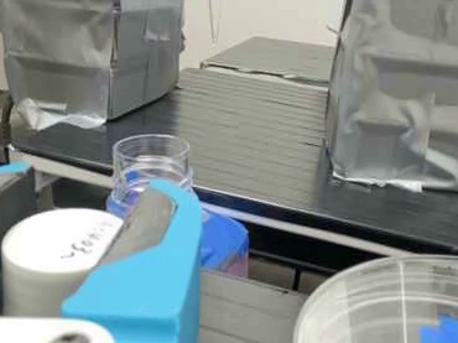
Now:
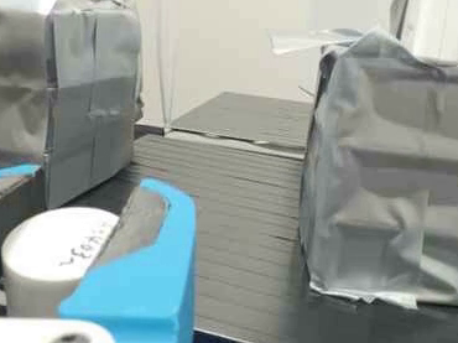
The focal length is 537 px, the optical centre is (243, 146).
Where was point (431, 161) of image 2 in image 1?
[438, 67]
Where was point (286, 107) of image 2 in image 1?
[312, 49]
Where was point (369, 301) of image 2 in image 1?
[382, 186]
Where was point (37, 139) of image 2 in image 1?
[104, 55]
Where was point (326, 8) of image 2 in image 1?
out of view
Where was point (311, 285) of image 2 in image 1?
[334, 174]
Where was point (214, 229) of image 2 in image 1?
[251, 137]
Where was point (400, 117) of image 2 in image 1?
[413, 28]
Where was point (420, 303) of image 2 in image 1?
[425, 189]
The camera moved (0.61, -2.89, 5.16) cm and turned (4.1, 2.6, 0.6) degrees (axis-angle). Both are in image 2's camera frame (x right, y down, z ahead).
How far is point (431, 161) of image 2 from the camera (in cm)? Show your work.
In image 1: (438, 67)
Lens distortion: small
Without the rotation = (438, 67) rotated by (-4.1, -2.6, -0.6) degrees = (409, 105)
Disparity in y = 105 − 161 = -56 px
Pixels from centre = 105 − 146 = -41 px
Depth = (focal length × move down − pixels from centre × move ahead) ÷ disparity = (537 × (-2.89) − (-41) × 5.16) ÷ (-56) = (-1551.93 − (-211.56)) ÷ (-56) = -1340.37 ÷ (-56) = 23.9 cm
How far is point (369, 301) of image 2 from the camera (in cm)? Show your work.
In image 1: (382, 186)
Lens distortion: small
Without the rotation = (382, 186) rotated by (-4.1, -2.6, -0.6) degrees = (358, 223)
Disparity in y = 223 − 301 = -78 px
Pixels from centre = 223 − 146 = 77 px
Depth = (focal length × move down − pixels from centre × move ahead) ÷ disparity = (537 × (-2.89) − 77 × 5.16) ÷ (-78) = (-1551.93 − 397.32) ÷ (-78) = -1949.25 ÷ (-78) = 25.0 cm
